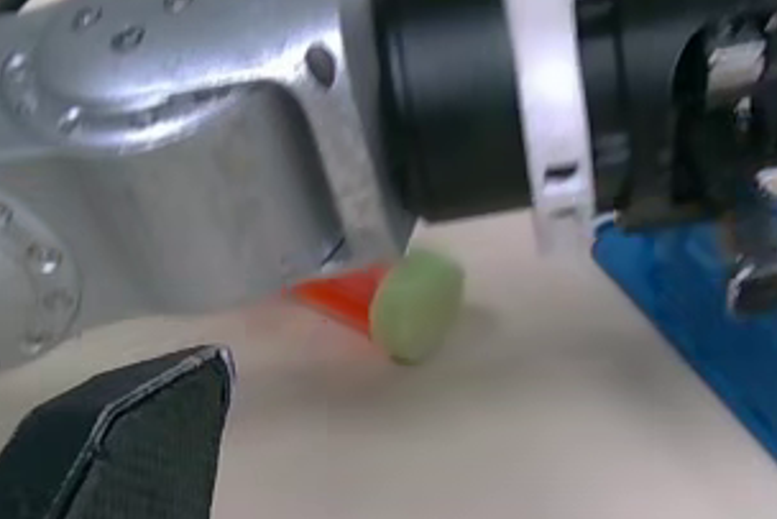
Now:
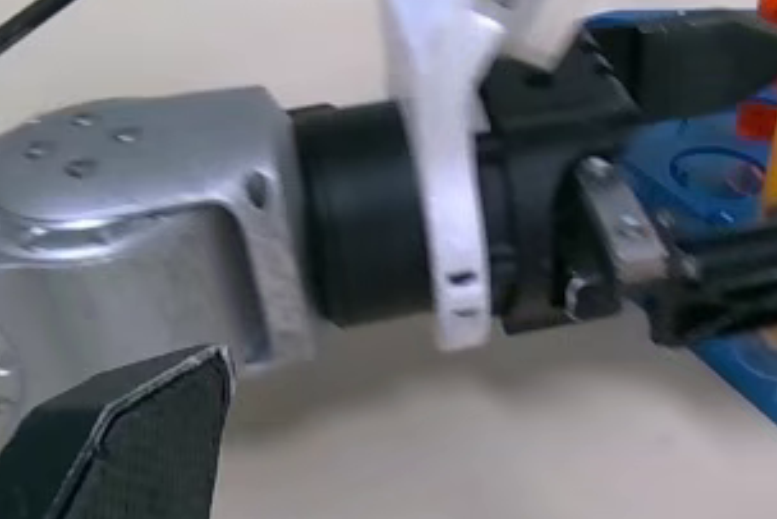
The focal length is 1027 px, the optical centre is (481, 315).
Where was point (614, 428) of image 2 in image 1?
out of view
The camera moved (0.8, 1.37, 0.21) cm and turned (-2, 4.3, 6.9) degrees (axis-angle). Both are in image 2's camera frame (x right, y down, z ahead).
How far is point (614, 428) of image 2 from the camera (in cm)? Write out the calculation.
Match in image 1: out of view, so can't triangulate
Estimated depth: about 26.8 cm
